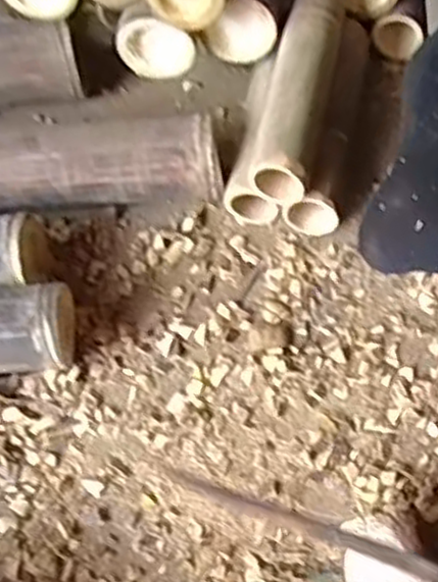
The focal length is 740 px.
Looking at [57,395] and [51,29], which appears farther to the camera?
[51,29]

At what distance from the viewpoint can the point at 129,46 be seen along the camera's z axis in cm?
78.0

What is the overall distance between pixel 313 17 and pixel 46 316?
1.233 feet

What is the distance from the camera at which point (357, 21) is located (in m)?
0.82

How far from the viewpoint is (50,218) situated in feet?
2.60

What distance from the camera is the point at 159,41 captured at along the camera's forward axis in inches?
30.31

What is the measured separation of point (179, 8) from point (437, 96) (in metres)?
0.24

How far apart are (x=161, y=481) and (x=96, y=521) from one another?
0.06 metres

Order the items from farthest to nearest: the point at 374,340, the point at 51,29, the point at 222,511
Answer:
the point at 51,29 > the point at 374,340 > the point at 222,511

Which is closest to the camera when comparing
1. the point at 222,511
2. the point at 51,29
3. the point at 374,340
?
the point at 222,511

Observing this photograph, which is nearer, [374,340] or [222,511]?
[222,511]

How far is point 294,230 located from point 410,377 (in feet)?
0.63

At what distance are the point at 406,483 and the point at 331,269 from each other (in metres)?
0.23

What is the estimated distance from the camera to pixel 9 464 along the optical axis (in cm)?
64.8

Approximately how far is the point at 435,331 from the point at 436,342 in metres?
0.01

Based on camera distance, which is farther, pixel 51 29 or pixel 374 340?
pixel 51 29

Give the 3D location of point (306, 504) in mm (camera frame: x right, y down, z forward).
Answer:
(73, 179, 603)

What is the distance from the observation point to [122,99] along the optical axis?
0.86 m

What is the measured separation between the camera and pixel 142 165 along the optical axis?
28.81 inches

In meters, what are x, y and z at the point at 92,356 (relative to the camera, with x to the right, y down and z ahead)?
(-0.112, 0.062, 0.690)

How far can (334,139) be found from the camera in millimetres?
745

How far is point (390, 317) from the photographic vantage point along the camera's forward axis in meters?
0.69

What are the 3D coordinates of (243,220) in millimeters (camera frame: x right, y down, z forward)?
(27, -66, 765)
